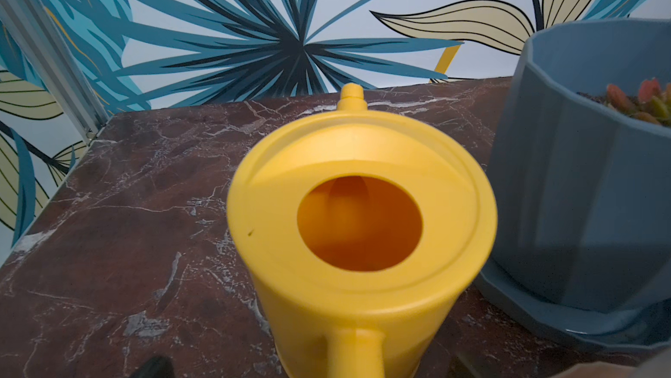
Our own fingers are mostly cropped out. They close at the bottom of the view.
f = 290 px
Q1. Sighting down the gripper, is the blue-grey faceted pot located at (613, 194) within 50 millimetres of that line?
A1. no

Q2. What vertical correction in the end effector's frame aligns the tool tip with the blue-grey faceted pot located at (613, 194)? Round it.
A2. The gripper's vertical error to the blue-grey faceted pot located at (613, 194), expressed in its own frame, is 4 centimetres up.

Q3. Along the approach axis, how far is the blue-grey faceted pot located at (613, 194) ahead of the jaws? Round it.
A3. Ignoring sideways offset, the blue-grey faceted pot located at (613, 194) is ahead of the fingertips along the approach axis by 5 centimetres.

